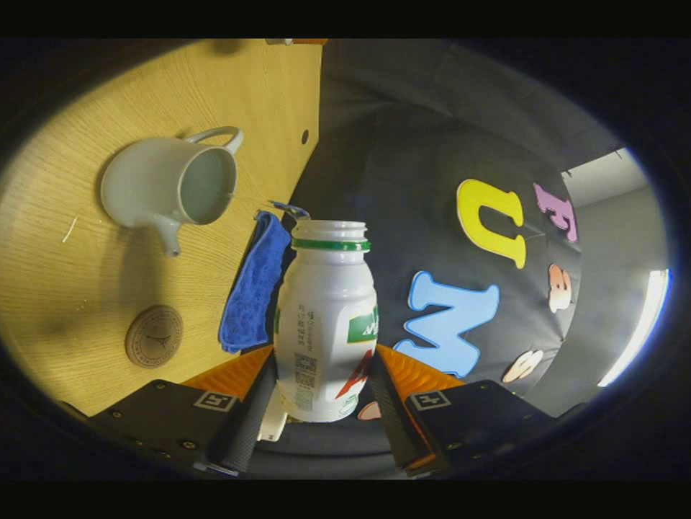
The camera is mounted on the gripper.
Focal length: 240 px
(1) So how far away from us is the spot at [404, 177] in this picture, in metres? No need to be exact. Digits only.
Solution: 0.61
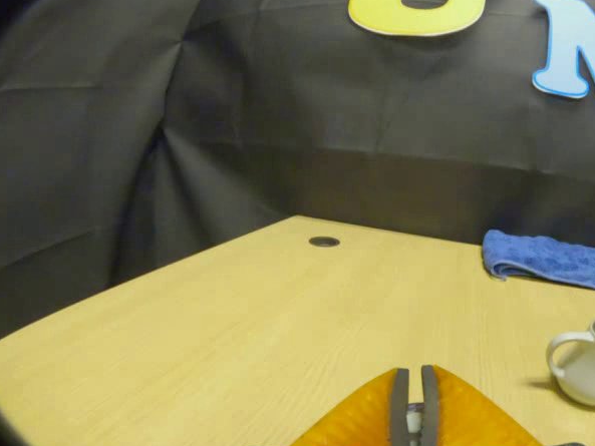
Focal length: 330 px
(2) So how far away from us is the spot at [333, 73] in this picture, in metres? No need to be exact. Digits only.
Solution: 0.64
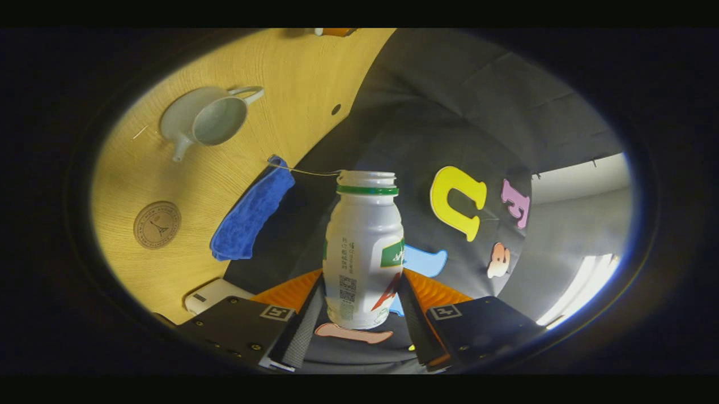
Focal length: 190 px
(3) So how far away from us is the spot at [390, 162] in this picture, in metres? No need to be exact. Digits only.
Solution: 0.62
